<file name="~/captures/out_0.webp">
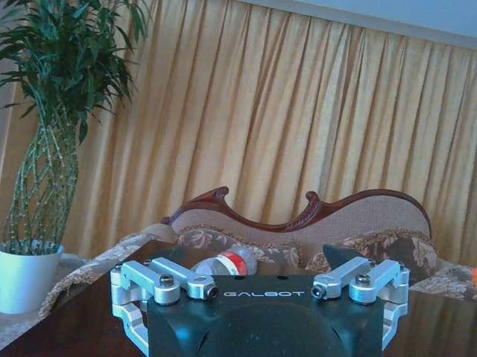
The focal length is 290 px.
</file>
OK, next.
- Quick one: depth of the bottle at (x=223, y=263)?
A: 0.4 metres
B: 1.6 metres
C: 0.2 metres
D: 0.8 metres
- A
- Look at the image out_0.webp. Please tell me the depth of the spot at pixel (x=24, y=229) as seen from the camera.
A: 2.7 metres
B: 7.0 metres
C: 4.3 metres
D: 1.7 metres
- D
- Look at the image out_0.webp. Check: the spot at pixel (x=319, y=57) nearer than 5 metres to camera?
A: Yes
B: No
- A
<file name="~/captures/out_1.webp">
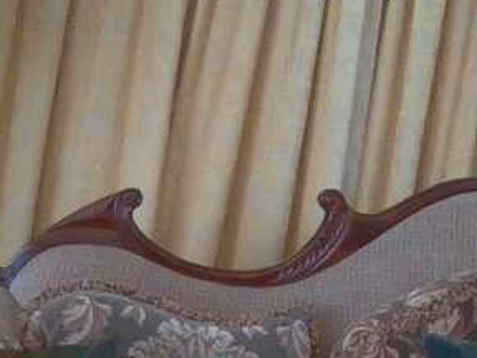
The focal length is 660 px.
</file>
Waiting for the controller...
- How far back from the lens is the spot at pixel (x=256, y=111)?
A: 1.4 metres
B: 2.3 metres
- B
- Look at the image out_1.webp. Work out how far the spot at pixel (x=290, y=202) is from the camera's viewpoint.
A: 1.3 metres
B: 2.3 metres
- B
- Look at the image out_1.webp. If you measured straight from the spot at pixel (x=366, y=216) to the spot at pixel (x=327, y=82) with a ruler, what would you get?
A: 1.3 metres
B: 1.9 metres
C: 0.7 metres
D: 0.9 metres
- C
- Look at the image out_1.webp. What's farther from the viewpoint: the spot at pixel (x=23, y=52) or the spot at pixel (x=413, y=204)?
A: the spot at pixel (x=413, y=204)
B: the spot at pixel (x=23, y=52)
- B
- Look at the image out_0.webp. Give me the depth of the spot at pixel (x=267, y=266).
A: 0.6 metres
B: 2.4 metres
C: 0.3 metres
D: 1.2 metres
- A
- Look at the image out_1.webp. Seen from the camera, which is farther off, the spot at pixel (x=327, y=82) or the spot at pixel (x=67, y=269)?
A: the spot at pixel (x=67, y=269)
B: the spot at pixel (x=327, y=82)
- B
